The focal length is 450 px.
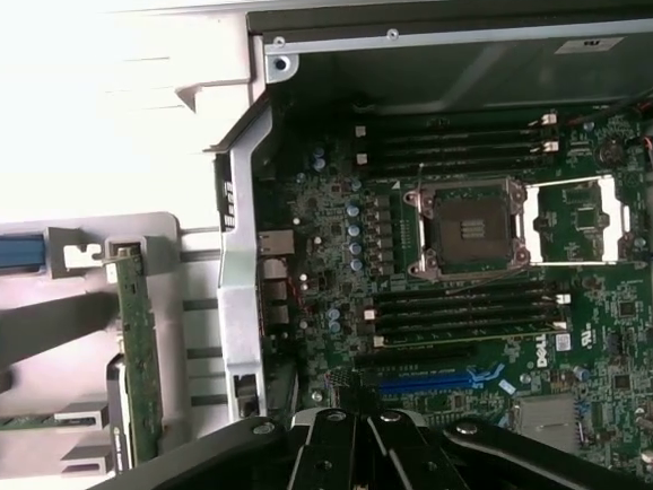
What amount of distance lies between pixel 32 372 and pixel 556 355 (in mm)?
420

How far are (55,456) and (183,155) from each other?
0.871 ft

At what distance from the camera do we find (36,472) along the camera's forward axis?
1.167 ft

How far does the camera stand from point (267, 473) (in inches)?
3.76

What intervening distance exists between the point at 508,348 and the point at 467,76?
208 millimetres

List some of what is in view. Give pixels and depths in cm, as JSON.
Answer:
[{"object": "gpu", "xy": [135, 347], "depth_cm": 29.3}, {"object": "open CPU socket", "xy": [467, 228], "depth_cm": 34.3}]

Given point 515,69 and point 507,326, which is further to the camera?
point 507,326

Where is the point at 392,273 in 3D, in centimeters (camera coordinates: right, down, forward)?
(5.0, 2.2, 33.8)

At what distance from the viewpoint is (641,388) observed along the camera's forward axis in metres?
0.349

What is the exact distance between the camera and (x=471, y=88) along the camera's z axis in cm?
29.9

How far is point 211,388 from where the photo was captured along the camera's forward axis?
0.363 meters

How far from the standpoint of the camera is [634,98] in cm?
29.1

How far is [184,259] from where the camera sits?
36.2 centimetres

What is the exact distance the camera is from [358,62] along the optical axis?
23.7 centimetres

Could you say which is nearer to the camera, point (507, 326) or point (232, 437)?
point (232, 437)

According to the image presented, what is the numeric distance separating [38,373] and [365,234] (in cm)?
28.5

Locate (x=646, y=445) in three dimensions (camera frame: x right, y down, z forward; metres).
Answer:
(0.258, 0.161, 0.350)

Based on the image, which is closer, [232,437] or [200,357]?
[232,437]
